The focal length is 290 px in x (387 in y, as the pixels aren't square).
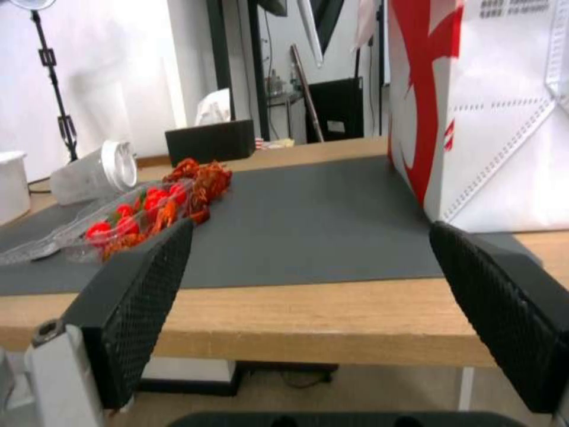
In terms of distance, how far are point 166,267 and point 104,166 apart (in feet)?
1.89

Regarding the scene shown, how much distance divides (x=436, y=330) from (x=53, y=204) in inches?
30.33

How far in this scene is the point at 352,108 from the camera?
2.65m

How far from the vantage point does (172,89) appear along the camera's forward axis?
2.806 feet

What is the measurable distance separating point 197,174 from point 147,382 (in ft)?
3.31

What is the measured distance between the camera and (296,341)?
0.21m

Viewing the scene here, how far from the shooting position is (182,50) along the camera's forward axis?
0.89 m

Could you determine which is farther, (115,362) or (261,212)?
(261,212)

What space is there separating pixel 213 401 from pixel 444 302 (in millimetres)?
1178

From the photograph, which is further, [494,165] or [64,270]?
[64,270]

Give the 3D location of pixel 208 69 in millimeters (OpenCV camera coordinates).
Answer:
(-276, -383, 1025)

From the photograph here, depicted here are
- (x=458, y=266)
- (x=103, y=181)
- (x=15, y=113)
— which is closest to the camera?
(x=458, y=266)

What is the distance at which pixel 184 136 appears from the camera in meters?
0.79

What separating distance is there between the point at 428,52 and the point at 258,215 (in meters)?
0.26

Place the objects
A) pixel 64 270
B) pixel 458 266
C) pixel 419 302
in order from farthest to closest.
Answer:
pixel 64 270 > pixel 419 302 > pixel 458 266

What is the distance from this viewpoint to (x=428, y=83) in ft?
0.98

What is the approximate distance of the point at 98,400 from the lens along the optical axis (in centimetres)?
6.8

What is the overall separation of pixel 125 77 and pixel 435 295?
0.98 metres

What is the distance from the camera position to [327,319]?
0.22 meters

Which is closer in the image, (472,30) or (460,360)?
(460,360)

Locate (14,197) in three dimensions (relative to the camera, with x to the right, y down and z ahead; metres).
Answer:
(-0.548, -0.022, 0.576)

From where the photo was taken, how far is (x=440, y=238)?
0.11 meters

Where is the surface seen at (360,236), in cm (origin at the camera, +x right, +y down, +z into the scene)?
(8.3, 2.1, 32.1)
